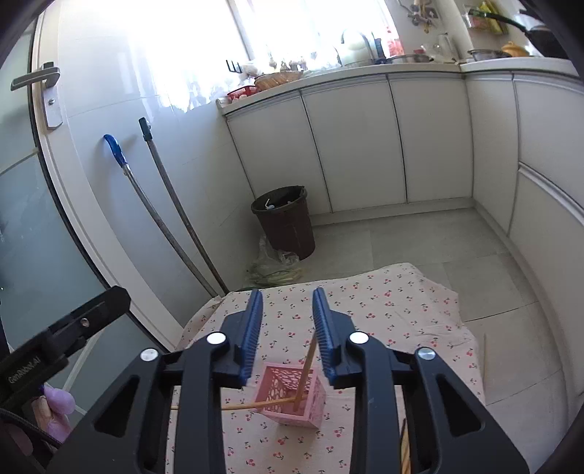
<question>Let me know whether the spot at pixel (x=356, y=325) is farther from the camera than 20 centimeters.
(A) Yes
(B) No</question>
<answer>(A) Yes</answer>
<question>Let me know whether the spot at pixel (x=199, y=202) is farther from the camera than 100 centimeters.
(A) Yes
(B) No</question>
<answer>(B) No</answer>
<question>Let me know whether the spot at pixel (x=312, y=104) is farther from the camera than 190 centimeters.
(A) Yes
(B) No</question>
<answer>(B) No</answer>
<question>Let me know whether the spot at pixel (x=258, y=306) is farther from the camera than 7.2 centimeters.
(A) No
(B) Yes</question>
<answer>(B) Yes</answer>
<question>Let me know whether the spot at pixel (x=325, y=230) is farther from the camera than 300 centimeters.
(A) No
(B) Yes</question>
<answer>(A) No</answer>
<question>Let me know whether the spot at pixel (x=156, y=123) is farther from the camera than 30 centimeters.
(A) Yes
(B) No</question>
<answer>(A) Yes</answer>
